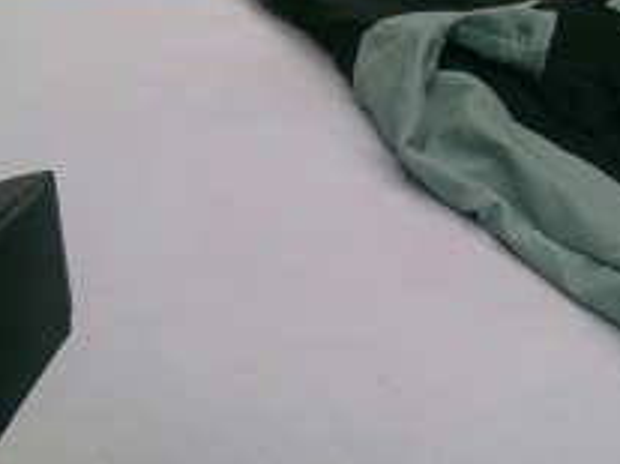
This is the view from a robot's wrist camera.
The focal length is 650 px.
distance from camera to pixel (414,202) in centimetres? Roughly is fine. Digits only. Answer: 27
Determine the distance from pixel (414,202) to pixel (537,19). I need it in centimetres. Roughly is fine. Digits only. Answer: 12
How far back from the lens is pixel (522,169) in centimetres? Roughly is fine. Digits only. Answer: 26
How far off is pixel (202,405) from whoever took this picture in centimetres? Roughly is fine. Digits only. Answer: 17
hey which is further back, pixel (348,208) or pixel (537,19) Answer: pixel (537,19)
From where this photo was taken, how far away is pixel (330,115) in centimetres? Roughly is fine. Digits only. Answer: 32
